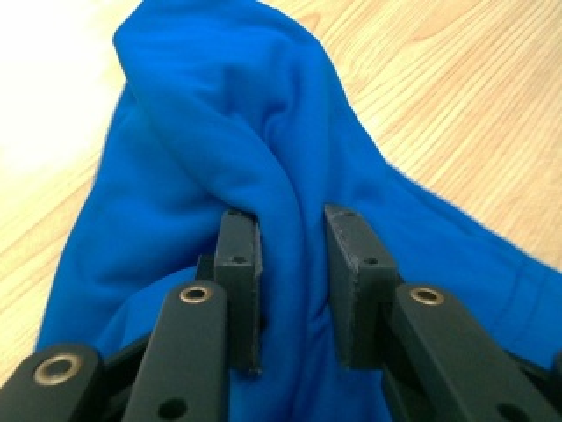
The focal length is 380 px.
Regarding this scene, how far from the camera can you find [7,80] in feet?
0.563

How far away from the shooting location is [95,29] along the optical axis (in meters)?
0.192

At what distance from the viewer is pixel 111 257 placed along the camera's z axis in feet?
0.335

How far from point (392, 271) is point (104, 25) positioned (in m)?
0.197

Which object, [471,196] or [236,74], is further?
[471,196]

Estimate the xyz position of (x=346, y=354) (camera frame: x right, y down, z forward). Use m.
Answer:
(0.014, 0.030, 0.082)

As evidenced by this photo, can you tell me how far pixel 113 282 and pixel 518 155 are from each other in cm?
16.8

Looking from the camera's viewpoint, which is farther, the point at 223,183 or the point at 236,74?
the point at 236,74

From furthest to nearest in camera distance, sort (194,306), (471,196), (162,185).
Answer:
(471,196)
(162,185)
(194,306)

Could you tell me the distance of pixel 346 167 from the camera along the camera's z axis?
13.9cm

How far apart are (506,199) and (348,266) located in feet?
0.365

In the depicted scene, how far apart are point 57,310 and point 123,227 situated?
28 mm

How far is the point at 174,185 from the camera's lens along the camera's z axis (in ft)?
0.388

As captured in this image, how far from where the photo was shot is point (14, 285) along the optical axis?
0.418ft

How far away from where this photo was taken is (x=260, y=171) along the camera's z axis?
0.331 ft

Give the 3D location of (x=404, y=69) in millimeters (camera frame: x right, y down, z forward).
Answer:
(60, -69, 189)

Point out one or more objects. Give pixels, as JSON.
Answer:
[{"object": "blue cloth", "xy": [236, 113]}]

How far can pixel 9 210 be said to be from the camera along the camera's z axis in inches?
5.54
